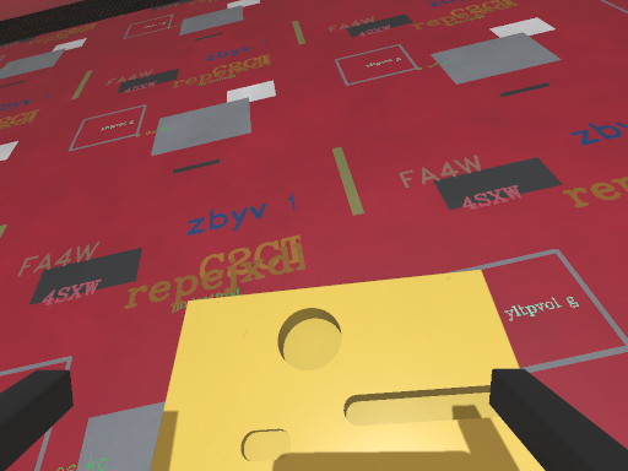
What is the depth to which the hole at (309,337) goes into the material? 12 millimetres
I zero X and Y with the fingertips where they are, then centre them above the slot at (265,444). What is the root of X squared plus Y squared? 21 millimetres
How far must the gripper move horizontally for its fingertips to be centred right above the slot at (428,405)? 43 millimetres
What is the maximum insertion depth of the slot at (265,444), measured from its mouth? 4 millimetres
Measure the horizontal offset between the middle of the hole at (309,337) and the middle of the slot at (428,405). 55 millimetres
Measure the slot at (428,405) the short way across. 11 millimetres
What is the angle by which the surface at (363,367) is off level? 0°
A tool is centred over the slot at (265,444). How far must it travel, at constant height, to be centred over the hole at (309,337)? 45 millimetres
